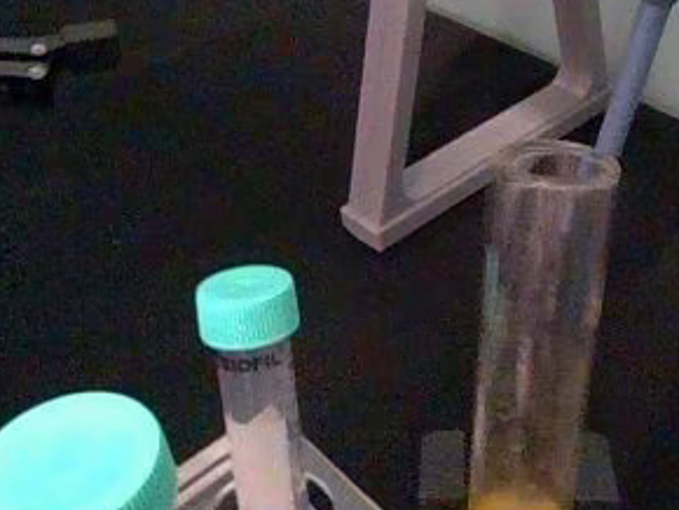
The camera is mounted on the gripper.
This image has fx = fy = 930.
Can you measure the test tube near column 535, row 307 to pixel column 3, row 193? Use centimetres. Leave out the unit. 38.9
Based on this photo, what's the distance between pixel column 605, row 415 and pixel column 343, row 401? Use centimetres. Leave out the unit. 9.3
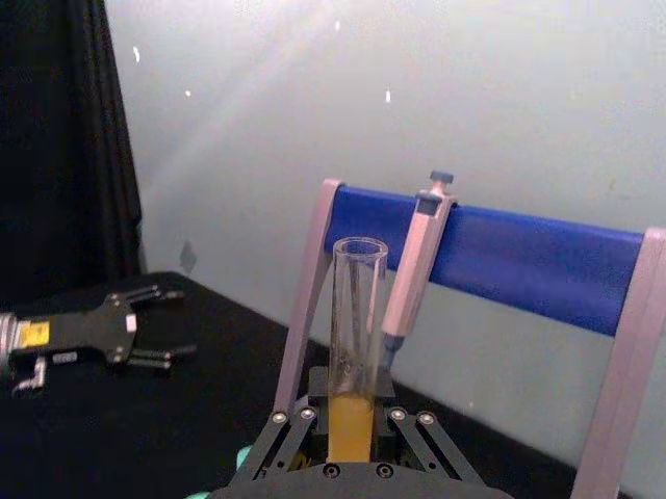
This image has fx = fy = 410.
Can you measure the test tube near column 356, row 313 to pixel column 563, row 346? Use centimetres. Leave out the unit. 36.6
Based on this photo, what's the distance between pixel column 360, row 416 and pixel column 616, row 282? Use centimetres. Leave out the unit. 21.2
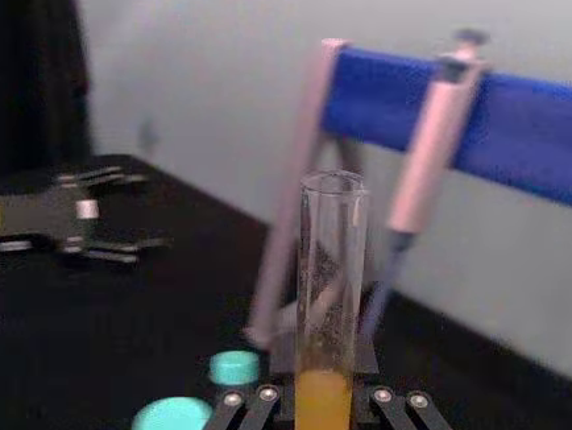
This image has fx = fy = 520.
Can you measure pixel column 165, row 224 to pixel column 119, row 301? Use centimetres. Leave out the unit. 17.5
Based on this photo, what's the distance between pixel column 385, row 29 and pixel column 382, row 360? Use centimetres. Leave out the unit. 31.5
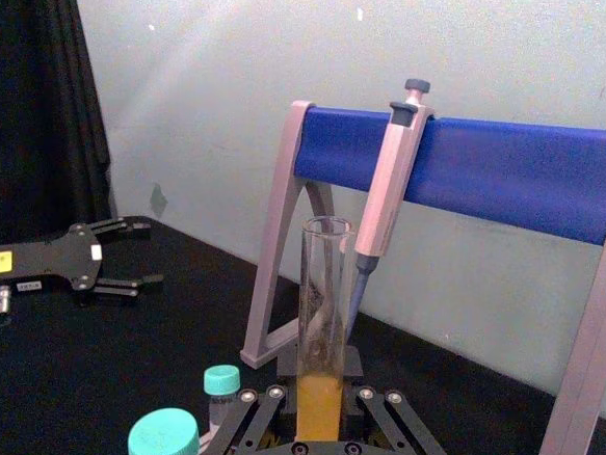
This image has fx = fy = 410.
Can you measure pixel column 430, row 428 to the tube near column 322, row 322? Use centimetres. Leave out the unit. 30.4
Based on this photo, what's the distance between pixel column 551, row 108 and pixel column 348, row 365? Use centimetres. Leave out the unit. 32.4
